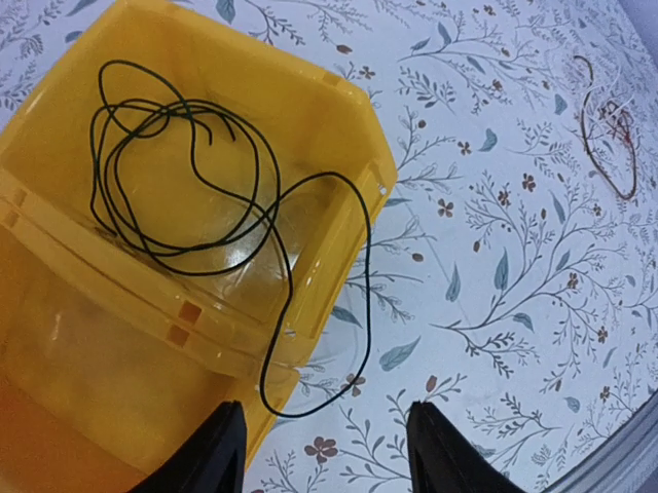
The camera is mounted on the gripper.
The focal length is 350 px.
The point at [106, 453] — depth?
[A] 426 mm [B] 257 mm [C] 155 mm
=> C
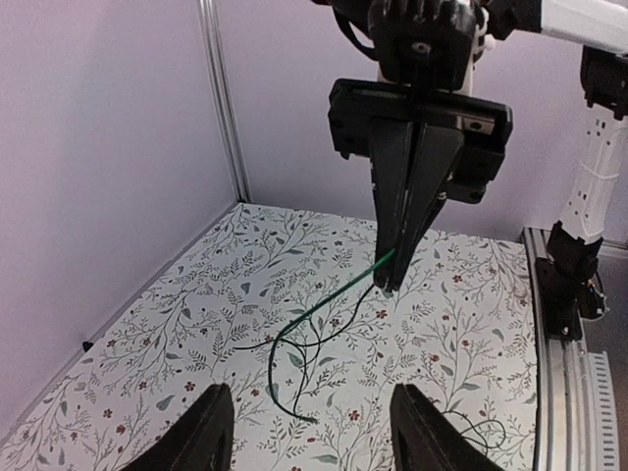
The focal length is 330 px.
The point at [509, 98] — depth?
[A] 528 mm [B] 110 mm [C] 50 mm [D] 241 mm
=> A
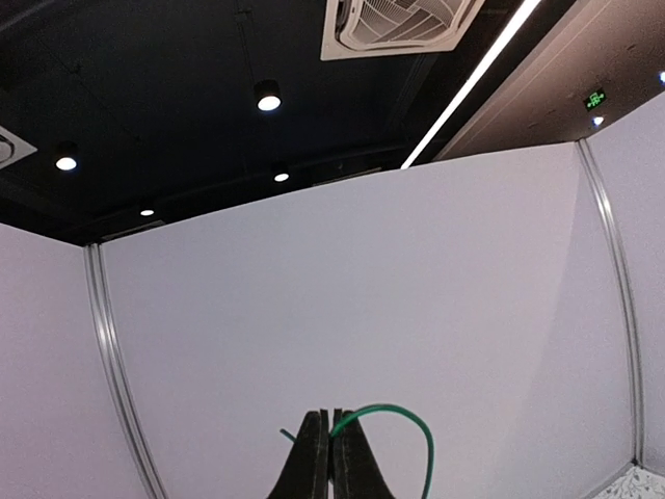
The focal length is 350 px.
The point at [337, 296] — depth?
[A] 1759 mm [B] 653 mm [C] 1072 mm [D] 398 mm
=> B
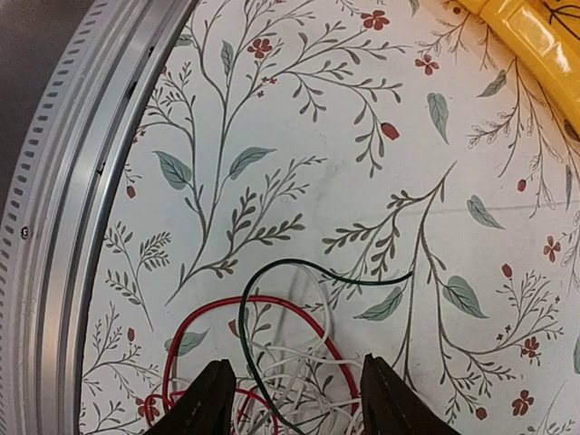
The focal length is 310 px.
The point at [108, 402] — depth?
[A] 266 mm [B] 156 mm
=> B
